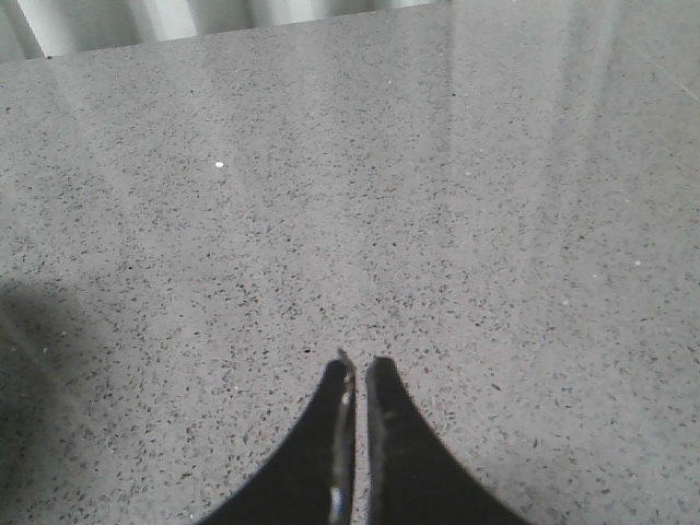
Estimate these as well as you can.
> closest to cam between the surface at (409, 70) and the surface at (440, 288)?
The surface at (440, 288)
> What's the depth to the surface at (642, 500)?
20.1 centimeters
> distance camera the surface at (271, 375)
25.6 centimeters
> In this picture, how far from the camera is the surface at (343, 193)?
35.6 centimeters
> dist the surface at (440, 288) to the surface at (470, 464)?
9.7 centimeters
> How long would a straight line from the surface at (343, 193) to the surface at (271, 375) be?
14.4 centimeters
